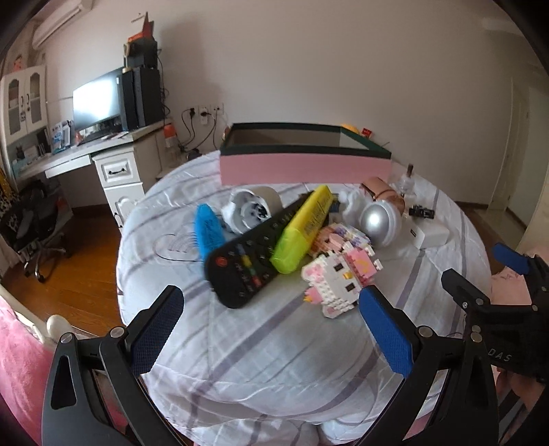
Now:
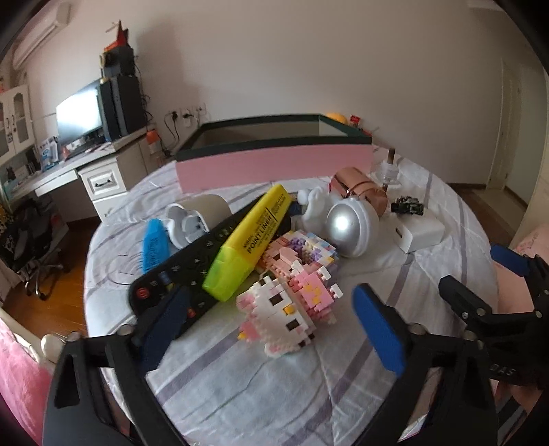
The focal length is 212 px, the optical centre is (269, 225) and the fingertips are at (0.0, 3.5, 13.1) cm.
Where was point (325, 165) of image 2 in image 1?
[350, 173]
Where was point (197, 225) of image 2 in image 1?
[251, 211]
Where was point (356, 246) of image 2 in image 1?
[385, 238]
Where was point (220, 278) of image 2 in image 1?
[289, 252]
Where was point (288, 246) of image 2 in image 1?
[335, 233]
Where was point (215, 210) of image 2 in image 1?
[272, 200]
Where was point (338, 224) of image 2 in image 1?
[372, 220]
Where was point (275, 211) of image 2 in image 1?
[323, 205]
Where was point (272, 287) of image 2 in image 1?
[336, 258]
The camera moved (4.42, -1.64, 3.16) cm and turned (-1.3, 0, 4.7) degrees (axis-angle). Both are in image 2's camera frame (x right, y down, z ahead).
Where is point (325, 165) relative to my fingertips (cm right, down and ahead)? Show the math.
Same point in image 1: (350, 173)
Lens distortion: too large to triangulate
Depth ≈ 27.8 cm
Right of the camera ≈ 7.8 cm
Down from the camera ≈ -8.4 cm
Offset = (right, down, depth) - fingertips = (7.8, -8.4, 27.8) - (0.0, 3.5, 13.1) = (7.8, -11.9, 14.7) cm
Would closing now pinch that exact spot? no
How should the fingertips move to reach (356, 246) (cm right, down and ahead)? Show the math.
Same point in image 1: (385, 238)
Lens distortion: too large to triangulate
Depth ≈ 14.3 cm
Right of the camera ≈ 6.3 cm
Down from the camera ≈ 1.5 cm
Offset = (right, down, depth) - fingertips = (6.3, 1.5, 14.3) - (0.0, 3.5, 13.1) = (6.3, -2.0, 1.2) cm
Would closing now pinch that exact spot? no
